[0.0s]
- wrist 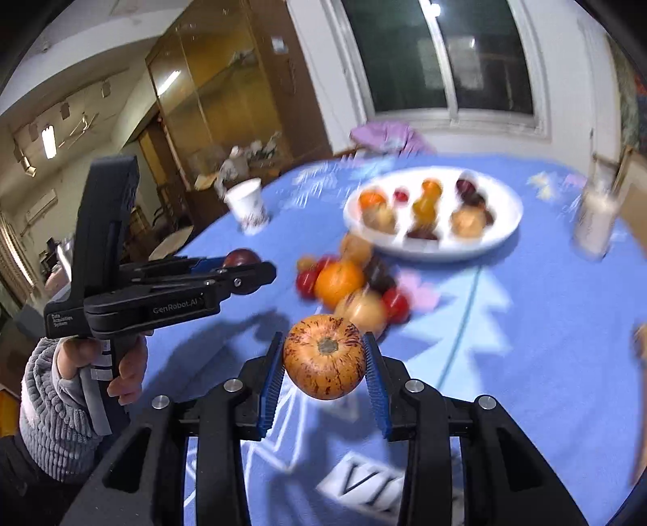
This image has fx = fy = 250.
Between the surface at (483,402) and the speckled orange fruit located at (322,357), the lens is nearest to the surface at (483,402).
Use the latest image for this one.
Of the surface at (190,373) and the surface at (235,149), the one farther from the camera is the surface at (235,149).
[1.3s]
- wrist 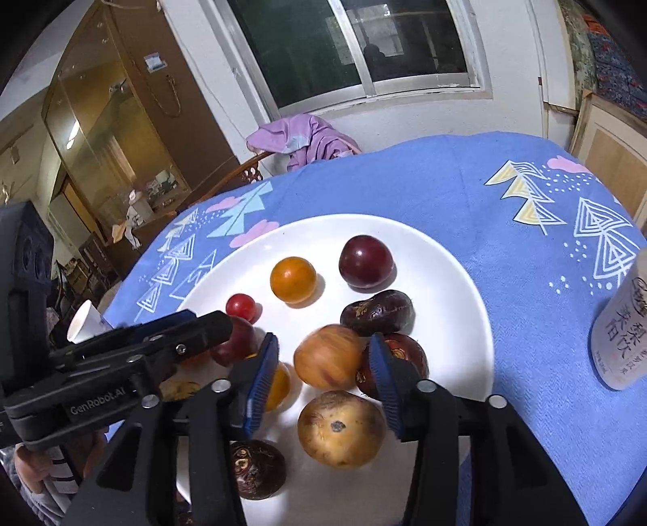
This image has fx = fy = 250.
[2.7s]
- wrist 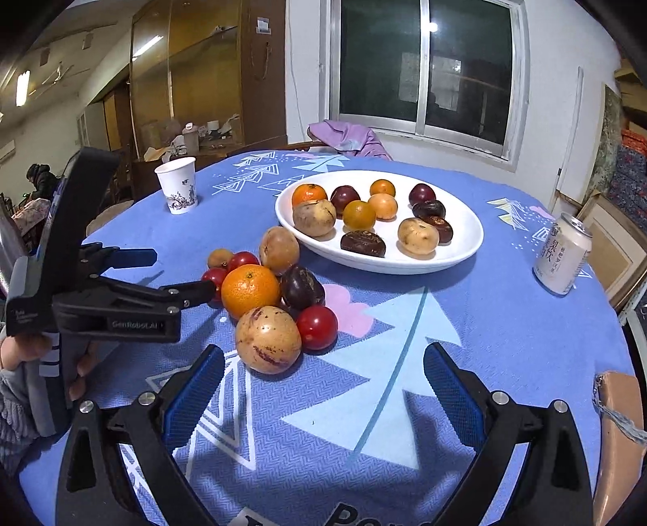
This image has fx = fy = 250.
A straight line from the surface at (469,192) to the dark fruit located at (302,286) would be 442 mm long.
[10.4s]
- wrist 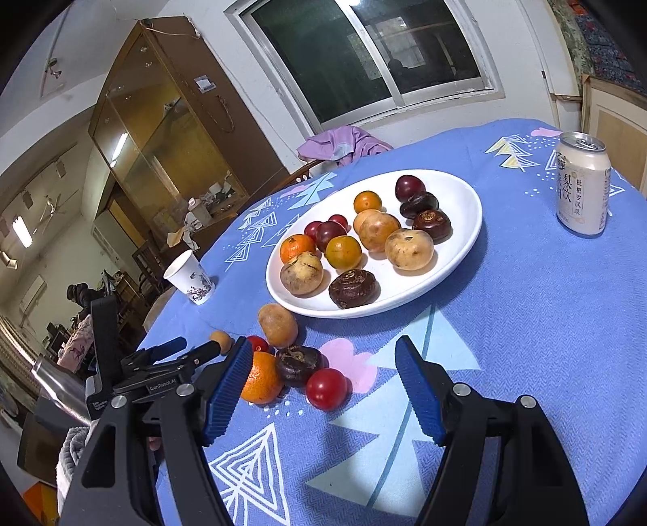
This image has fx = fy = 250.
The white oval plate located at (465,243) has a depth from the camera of 190 mm.
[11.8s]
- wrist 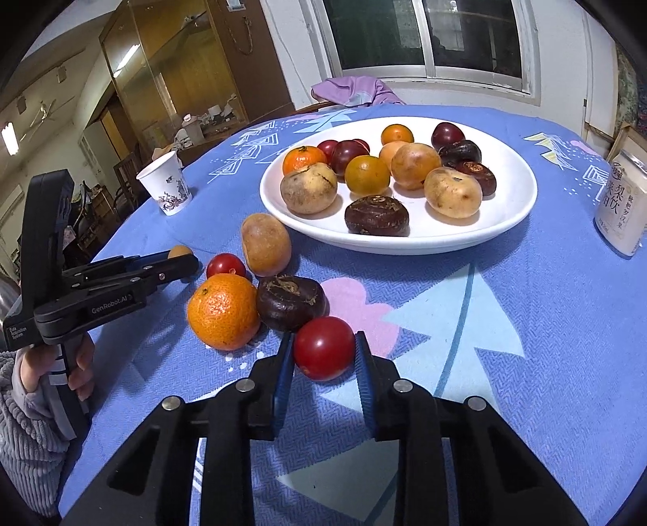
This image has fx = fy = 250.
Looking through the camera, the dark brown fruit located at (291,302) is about 127 mm away.
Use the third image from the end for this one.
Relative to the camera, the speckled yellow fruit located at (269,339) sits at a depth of 141 mm.
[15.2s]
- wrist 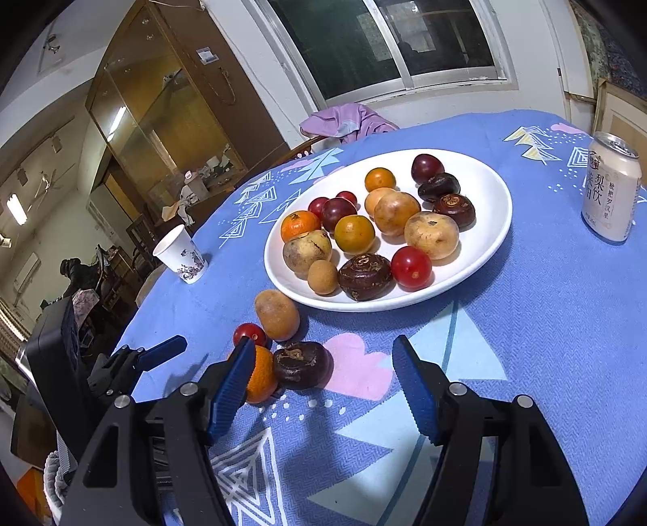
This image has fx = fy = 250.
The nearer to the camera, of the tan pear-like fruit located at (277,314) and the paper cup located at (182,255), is the tan pear-like fruit.
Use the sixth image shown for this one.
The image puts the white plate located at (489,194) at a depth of 195 mm.
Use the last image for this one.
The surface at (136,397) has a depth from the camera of 241 mm.
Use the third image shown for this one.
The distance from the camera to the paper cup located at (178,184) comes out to 328 mm.
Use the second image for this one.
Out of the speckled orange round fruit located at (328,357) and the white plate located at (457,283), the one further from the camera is the white plate.
